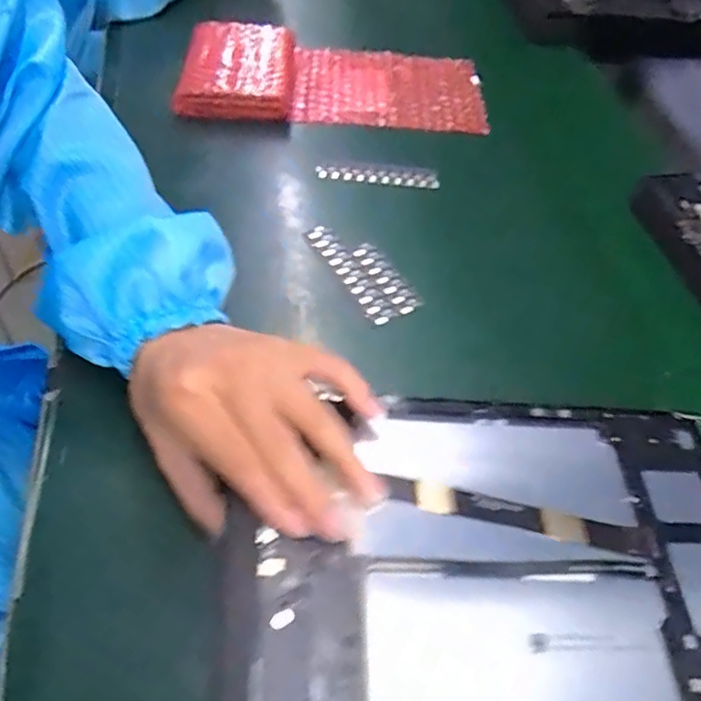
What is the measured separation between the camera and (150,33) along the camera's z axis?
0.598m

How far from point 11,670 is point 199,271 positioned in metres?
0.203

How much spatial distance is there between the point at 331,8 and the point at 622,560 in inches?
34.56

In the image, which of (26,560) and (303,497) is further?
(26,560)

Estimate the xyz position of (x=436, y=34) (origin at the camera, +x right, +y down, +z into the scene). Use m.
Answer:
(0.114, -0.422, 0.796)

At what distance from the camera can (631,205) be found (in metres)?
0.484

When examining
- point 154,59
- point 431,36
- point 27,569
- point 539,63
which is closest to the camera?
point 27,569

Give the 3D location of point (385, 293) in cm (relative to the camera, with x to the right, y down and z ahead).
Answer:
(2.4, -3.9, 40.4)

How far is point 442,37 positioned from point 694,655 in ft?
2.487

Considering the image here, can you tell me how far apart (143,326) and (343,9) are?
0.765 m

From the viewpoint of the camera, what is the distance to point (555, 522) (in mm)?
284

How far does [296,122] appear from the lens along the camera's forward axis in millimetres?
516

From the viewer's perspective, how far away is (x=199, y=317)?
31.0cm

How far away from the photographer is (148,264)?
30.4 centimetres

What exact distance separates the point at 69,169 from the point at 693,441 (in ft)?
1.217

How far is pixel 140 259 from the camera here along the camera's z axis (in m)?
0.303

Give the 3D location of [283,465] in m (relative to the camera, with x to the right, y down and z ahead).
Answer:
(-0.029, 0.050, 0.261)

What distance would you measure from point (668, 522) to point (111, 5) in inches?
25.12

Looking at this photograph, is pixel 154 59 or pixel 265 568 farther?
pixel 154 59

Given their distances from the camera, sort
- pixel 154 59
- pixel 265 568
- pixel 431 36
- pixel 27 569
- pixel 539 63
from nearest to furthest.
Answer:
pixel 265 568, pixel 27 569, pixel 154 59, pixel 539 63, pixel 431 36

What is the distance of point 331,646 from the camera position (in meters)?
0.238

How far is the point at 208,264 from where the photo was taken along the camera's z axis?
317mm

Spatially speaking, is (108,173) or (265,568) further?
(108,173)
